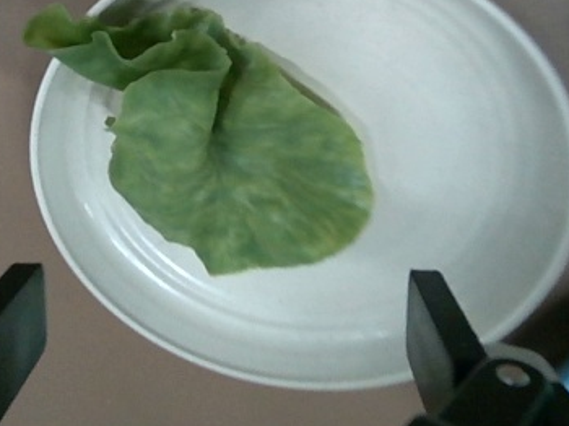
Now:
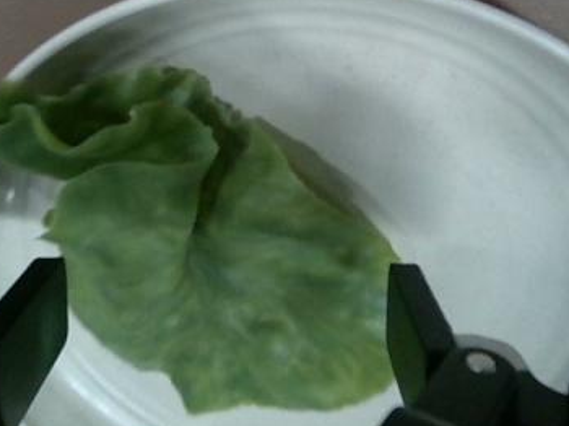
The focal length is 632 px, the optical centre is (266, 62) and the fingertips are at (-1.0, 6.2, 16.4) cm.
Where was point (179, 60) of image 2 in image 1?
[201, 3]
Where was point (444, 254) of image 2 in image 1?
[393, 139]
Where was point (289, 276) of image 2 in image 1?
[282, 160]
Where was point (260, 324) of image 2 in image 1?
[262, 200]
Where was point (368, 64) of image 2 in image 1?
[334, 1]
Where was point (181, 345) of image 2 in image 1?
[204, 219]
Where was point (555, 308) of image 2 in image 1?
[474, 177]
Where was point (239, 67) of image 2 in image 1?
[244, 6]
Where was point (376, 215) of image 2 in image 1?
[342, 110]
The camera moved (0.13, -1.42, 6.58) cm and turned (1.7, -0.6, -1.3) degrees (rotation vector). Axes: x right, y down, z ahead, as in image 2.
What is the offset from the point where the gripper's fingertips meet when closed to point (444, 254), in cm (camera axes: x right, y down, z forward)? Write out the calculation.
Match in image 1: (393, 139)
Lens distortion: small
With the camera's turn undone = (393, 139) rotated by (-1.7, 0.6, 1.3) degrees = (398, 161)
Parallax in y = 161 - 254 = -93 px
Pixels from centre = 161 - 62 = 99 px
Depth = (focal length * move down - pixels from centre * move ahead) / parallax = (632 * (-1.42) - 99 * 6.58) / (-93) = (-897.44 - 651.42) / (-93) = -1548.86 / (-93) = 16.7 cm
Right of the camera = (x - centre x) * depth / focal length = (444 - 266) * 16.7 / 632 = 4.7 cm
Down from the camera = (y - centre y) * depth / focal length = (254 - 62) * 16.7 / 632 = 5.1 cm
From the fingertips = (right, down, depth) - fingertips = (4.7, 5.1, 16.7) - (-1.0, 6.2, 16.4) = (5.7, -1.1, 0.3) cm
Is that point where the fingertips would close? no
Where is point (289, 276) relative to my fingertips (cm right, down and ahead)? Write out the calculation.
Match in image 1: (282, 160)
Lens distortion: small
With the camera's turn undone = (282, 160) rotated by (-1.7, 0.6, 1.3) degrees = (286, 180)
Parallax in y = 180 - 276 = -96 px
Pixels from centre = 180 - 62 = 118 px
Depth = (focal length * move down - pixels from centre * move ahead) / parallax = (632 * (-1.42) - 118 * 6.58) / (-96) = (-897.44 - 776.44) / (-96) = -1673.88 / (-96) = 17.4 cm
Right of the camera = (x - centre x) * depth / focal length = (289 - 266) * 17.4 / 632 = 0.6 cm
Down from the camera = (y - centre y) * depth / focal length = (276 - 62) * 17.4 / 632 = 5.9 cm
From the fingertips = (right, down, depth) - fingertips = (0.6, 5.9, 17.4) - (-1.0, 6.2, 16.4) = (1.6, -0.3, 1.0) cm
Is that point where the fingertips would close? maybe
